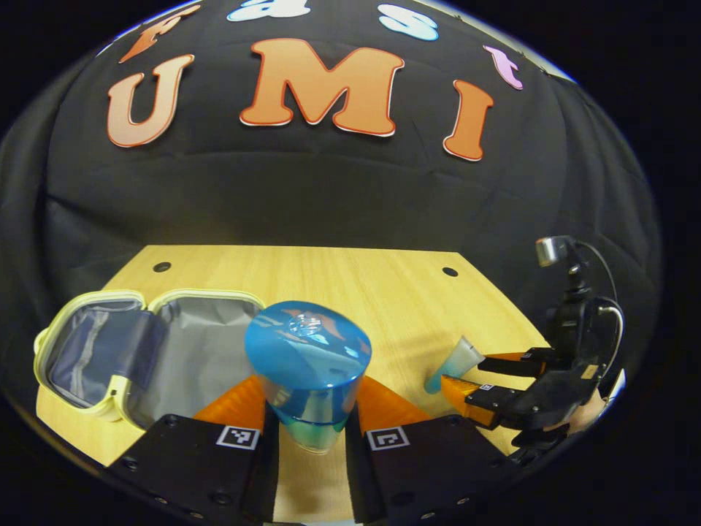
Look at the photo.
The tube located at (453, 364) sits 28.7 cm from the camera.
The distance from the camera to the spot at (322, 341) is 7.5 cm.
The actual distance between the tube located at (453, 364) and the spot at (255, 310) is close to 34.1 cm.
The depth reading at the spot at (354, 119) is 46.7 cm.
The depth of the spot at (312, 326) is 7.9 cm.
